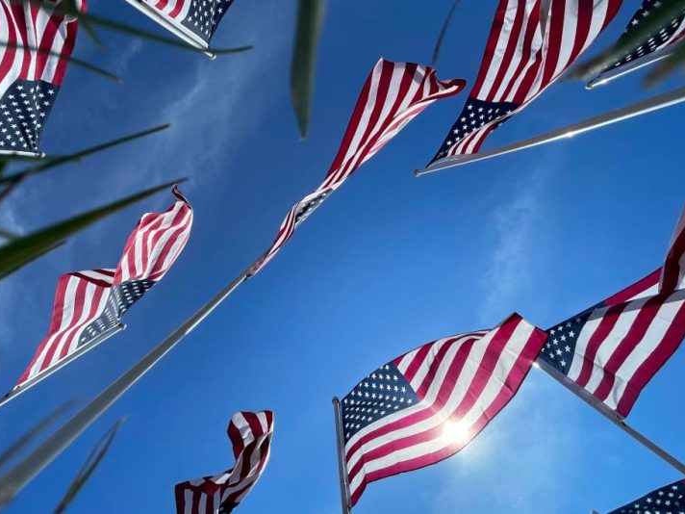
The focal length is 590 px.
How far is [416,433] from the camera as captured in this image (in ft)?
28.5

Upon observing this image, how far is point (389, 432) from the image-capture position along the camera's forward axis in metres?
8.94

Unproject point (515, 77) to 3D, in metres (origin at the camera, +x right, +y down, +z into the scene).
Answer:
(2.43, -2.52, 8.41)

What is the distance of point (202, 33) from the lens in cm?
956

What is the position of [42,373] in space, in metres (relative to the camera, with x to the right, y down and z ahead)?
(-4.32, 1.68, 8.49)

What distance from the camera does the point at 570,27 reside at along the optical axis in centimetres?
791

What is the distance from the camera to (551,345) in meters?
8.38

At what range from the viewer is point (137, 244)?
9.90m

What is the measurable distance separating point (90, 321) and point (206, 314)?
11.9 ft

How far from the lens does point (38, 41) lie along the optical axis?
8060 millimetres

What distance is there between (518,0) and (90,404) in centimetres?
749

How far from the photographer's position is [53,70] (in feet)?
28.6

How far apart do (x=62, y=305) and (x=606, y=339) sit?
802 centimetres

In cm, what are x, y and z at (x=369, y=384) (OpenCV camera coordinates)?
(43, 201, 940)

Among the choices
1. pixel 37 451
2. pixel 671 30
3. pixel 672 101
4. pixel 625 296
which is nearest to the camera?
pixel 37 451

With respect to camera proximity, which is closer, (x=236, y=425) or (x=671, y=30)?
(x=671, y=30)

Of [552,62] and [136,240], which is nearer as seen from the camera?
[552,62]

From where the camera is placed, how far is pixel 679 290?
7431 millimetres

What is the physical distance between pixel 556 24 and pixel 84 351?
28.1 ft

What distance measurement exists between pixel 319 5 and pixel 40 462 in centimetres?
344

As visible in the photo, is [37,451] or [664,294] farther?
[664,294]

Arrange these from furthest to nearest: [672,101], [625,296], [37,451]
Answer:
[625,296]
[672,101]
[37,451]

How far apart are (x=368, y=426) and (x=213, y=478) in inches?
117
